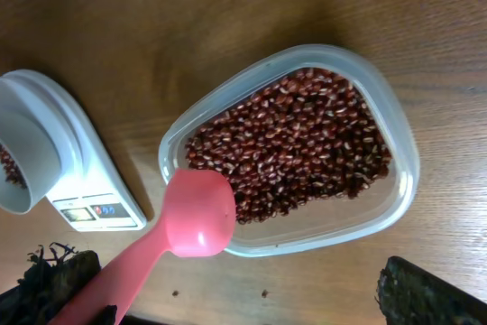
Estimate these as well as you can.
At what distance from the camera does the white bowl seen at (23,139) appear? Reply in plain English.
Roughly 29.1 centimeters from the viewpoint.
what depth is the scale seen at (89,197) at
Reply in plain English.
37.1 centimeters from the camera.
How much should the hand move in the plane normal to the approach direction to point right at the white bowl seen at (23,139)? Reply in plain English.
It's 22.3 centimeters to the left and 2.9 centimeters down in the gripper's frame.
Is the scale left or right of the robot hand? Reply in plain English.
The answer is left.
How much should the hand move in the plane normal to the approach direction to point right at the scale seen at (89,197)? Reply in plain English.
The in-plane displacement from the gripper axis to the scale seen at (89,197) amounts to 19.9 centimeters to the left and 12.4 centimeters down.
